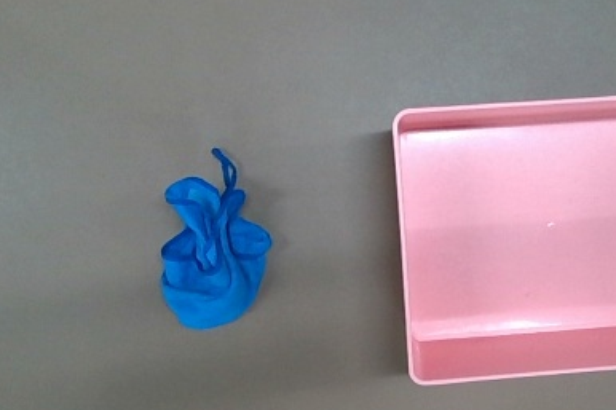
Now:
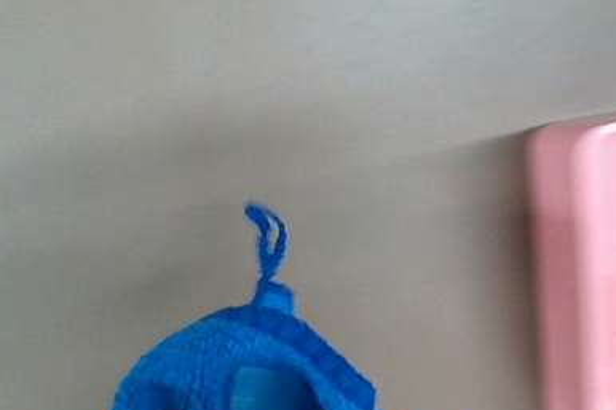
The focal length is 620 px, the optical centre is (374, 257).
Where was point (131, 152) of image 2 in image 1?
[159, 123]
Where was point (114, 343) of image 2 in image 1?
[133, 242]
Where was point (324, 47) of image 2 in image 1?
[275, 71]
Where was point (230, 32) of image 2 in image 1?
[222, 59]
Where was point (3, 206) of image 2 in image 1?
[81, 150]
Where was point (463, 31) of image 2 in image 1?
[356, 67]
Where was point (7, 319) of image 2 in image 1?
[71, 220]
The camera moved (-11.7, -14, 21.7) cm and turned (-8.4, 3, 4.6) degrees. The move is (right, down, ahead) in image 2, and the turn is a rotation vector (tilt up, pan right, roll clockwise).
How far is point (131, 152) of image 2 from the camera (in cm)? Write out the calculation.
Same point in image 1: (159, 123)
Lens distortion: small
With the camera's turn undone = (159, 123) rotated by (8.4, -3, -4.6) degrees = (97, 41)
Parallax in y = 41 − 152 = -111 px
Pixels from centre = 41 − 257 = -216 px
Depth = (focal length × move down − pixels from centre × move ahead) ÷ parallax = (620 × (-14) − (-216) × 21.7) ÷ (-111) = (-8680 − (-4687.2)) ÷ (-111) = -3992.8 ÷ (-111) = 36.0 cm
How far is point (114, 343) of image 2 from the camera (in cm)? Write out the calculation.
Same point in image 1: (133, 242)
Lens distortion: small
With the camera's turn undone = (133, 242) rotated by (8.4, -3, -4.6) degrees = (87, 170)
Parallax in y = 170 − 343 = -173 px
Pixels from centre = 170 − 257 = -87 px
Depth = (focal length × move down − pixels from centre × move ahead) ÷ parallax = (620 × (-14) − (-87) × 21.7) ÷ (-173) = (-8680 − (-1887.9)) ÷ (-173) = -6792.1 ÷ (-173) = 39.3 cm
